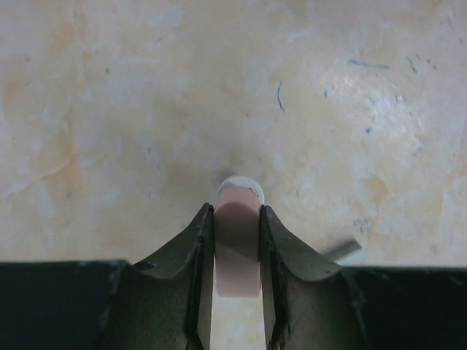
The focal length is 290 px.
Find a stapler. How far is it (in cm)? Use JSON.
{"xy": [236, 240], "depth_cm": 13.1}
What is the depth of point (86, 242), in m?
0.199
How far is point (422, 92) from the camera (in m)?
0.170
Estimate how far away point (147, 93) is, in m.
0.177
